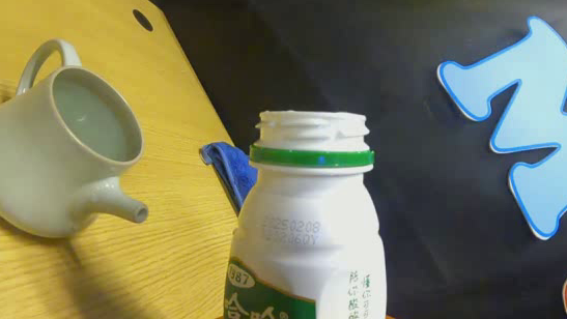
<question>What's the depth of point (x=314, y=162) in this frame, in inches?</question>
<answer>Estimated at 3.6 in.</answer>
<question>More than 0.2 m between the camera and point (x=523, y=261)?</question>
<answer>yes</answer>
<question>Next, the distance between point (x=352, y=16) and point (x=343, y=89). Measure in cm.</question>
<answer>Around 15.7 cm, point to point.</answer>
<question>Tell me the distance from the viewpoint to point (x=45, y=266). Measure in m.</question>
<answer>Estimated at 0.143 m.</answer>
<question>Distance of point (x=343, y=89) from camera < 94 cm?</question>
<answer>yes</answer>
